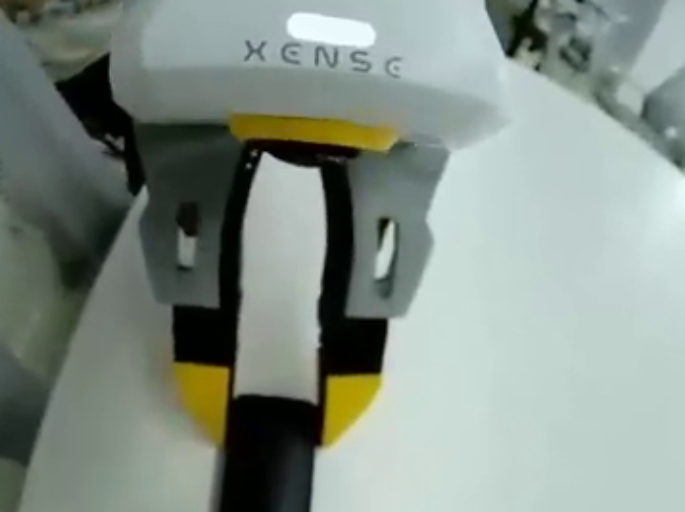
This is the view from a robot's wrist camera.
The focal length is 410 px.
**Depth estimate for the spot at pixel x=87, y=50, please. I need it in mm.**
701 mm

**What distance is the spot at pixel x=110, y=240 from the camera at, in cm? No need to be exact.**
22 cm

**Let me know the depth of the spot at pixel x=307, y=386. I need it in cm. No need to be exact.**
19 cm

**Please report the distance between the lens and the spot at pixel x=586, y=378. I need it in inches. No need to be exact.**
9 in

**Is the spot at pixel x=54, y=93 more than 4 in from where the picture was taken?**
yes

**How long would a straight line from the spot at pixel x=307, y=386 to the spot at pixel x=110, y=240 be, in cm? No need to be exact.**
15 cm

